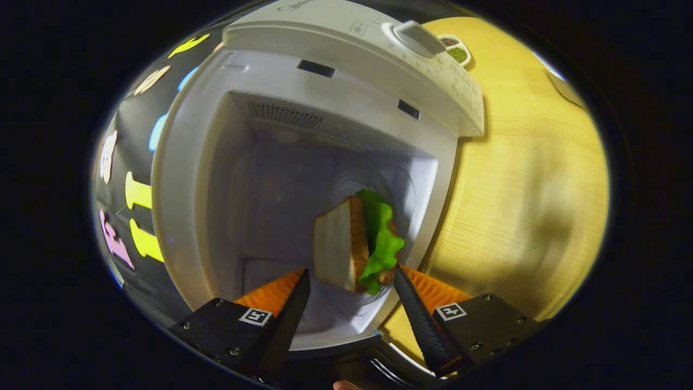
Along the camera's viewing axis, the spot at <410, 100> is 0.10 meters out.
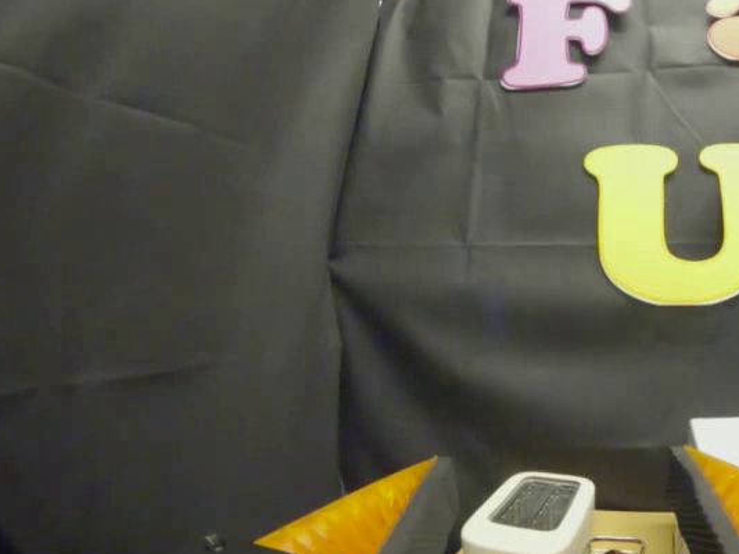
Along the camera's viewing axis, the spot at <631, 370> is 0.63 meters out.
